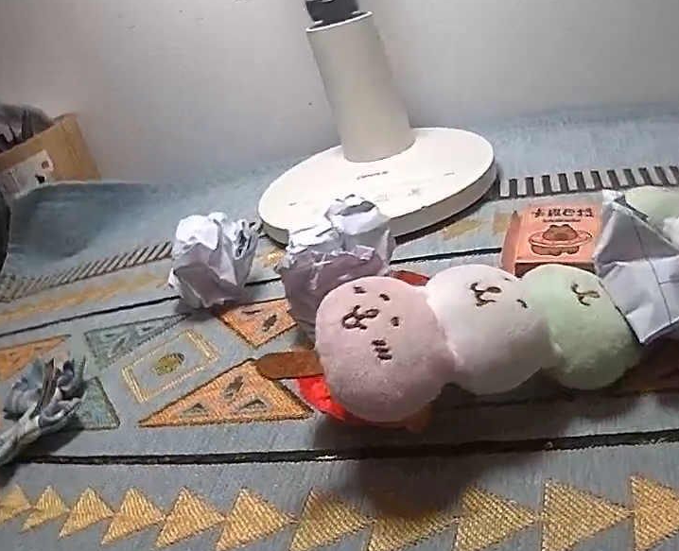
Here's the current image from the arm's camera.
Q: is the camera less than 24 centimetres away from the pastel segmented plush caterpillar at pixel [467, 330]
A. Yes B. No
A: A.
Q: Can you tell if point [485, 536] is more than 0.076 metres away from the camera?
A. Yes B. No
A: A.
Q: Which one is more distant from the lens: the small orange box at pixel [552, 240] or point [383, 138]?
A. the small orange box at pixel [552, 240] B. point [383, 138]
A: B.
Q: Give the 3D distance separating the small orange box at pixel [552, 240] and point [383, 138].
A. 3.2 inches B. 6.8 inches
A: B.
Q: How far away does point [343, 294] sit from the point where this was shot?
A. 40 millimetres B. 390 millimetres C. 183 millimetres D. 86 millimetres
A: C.
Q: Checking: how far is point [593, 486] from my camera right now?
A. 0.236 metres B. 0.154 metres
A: B.
